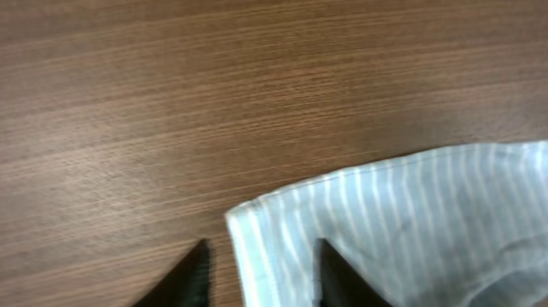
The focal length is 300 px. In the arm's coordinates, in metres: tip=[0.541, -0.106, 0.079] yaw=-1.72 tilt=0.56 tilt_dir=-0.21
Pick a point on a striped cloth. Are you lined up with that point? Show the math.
Striped cloth: at (437, 217)
Where the gripper would land: (260, 217)
Gap right in the picture ≈ 0.113 m
Gap up in the picture ≈ 0.000 m
Picture right, in the arm's axes = (cos(yaw), sin(yaw)) = (cos(-1.72), sin(-1.72)) = (-0.149, -0.989)
Picture up, in the arm's axes = (-sin(yaw), cos(yaw)) = (0.989, -0.149)
Move = gap right × picture right + gap up × picture up = 0.113 × (-0.149, -0.989) + 0.000 × (0.989, -0.149) = (-0.017, -0.112) m
Target = tip + move = (0.541, -0.106) + (-0.017, -0.112) = (0.524, -0.218) m
Length of the move = √((-0.017)² + (-0.112)²) = 0.113 m
Lined up (within 0.02 m)? 0.113 ≥ 0.02, so no
